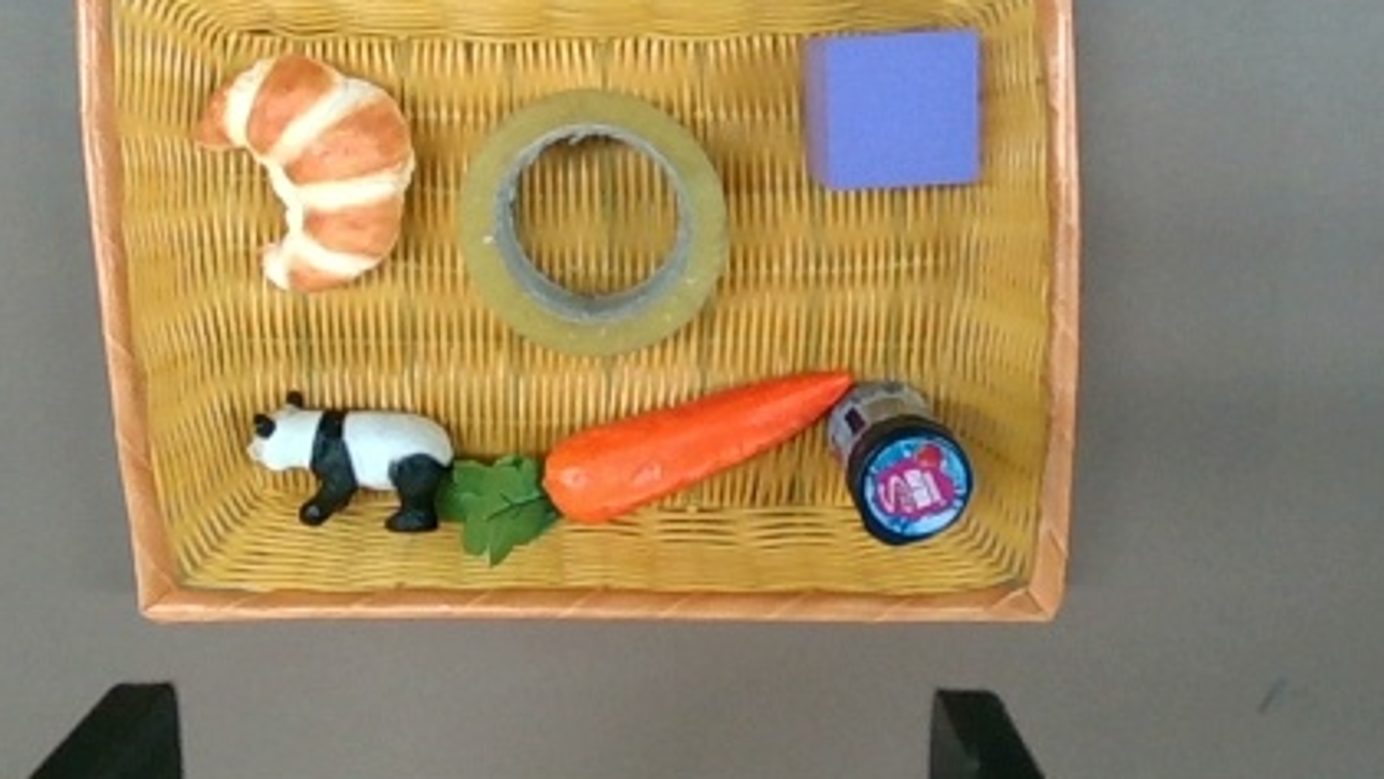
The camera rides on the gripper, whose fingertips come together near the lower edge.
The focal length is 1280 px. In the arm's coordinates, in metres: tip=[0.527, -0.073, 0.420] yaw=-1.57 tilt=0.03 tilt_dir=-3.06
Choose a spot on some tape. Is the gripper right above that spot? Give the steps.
Tape: at (570, 320)
Going straight down, the gripper lands at: (609, 323)
Offset right in the picture ~ -0.017 m
Offset up in the picture ~ 0.002 m
Picture right, in the arm's axes = (cos(yaw), sin(yaw)) = (cos(-1.57), sin(-1.57)) = (0.001, -1.000)
Picture up, in the arm's axes = (-sin(yaw), cos(yaw)) = (1.000, 0.001)
Move = offset right * picture right + offset up * picture up = -0.017 * (0.001, -1.000) + 0.002 * (1.000, 0.001) = (0.002, 0.017) m
Goal = tip + move = (0.527, -0.073) + (0.002, 0.017) = (0.529, -0.056) m
Length of the move = sqrt(0.002**2 + 0.017**2) = 0.017 m
Lined up (within 0.02 m)? 0.017 < 0.02, so yes
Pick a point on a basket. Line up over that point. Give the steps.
Basket: at (941, 287)
Going straight down, the gripper lands at: (609, 323)
Offset right in the picture ~ 0.150 m
Offset up in the picture ~ 0.009 m
Picture right, in the arm's axes = (cos(yaw), sin(yaw)) = (cos(-1.57), sin(-1.57)) = (0.001, -1.000)
Picture up, in the arm's axes = (-sin(yaw), cos(yaw)) = (1.000, 0.001)
Move = offset right * picture right + offset up * picture up = 0.150 * (0.001, -1.000) + 0.009 * (1.000, 0.001) = (0.009, -0.150) m
Goal = tip + move = (0.527, -0.073) + (0.009, -0.150) = (0.536, -0.223) m
Length of the move = sqrt(0.009**2 + (-0.150)**2) = 0.150 m
Lined up before the move (within 0.02 m)? 0.150 >= 0.02, so no
